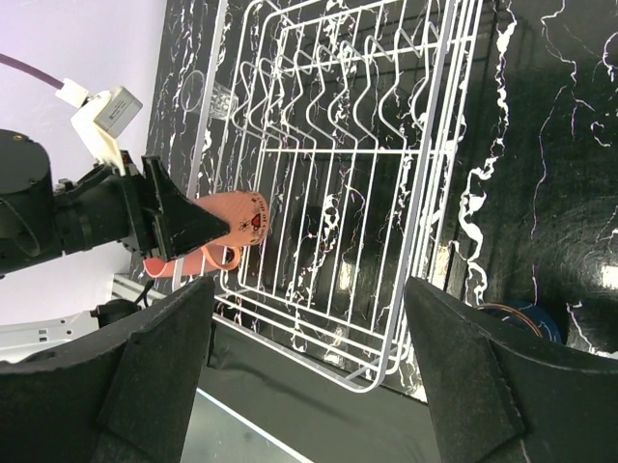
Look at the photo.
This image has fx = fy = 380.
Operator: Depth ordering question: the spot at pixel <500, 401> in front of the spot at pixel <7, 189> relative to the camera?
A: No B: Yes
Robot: B
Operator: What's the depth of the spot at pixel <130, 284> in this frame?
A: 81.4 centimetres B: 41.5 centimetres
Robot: A
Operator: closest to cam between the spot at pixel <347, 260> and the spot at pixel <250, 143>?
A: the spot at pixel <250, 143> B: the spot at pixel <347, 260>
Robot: B
